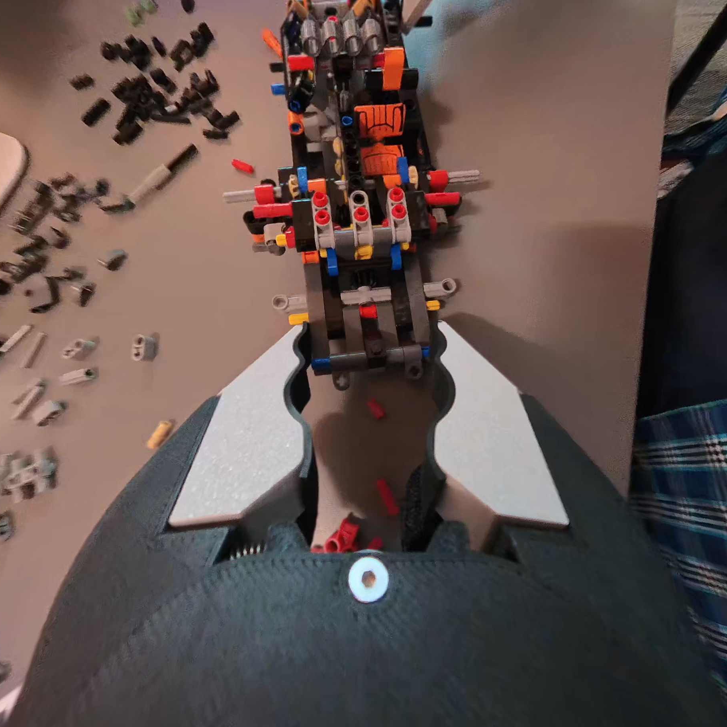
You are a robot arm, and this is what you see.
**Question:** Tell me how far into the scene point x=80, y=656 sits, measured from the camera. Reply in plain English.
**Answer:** Maybe 1.8 inches.

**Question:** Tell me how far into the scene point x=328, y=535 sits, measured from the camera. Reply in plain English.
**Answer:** Maybe 5.9 inches.

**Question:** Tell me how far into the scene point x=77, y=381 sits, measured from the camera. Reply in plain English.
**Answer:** Maybe 7.7 inches.

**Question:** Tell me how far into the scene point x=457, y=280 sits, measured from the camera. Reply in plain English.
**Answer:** Maybe 6.4 inches.

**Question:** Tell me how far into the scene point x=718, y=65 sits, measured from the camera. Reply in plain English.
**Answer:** Maybe 34.5 inches.

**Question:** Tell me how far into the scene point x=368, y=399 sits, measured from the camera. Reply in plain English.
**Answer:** Maybe 6.3 inches.

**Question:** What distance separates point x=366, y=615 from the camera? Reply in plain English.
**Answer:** I'd estimate 1.8 inches.

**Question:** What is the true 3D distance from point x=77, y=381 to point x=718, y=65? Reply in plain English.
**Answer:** roughly 63.9 inches

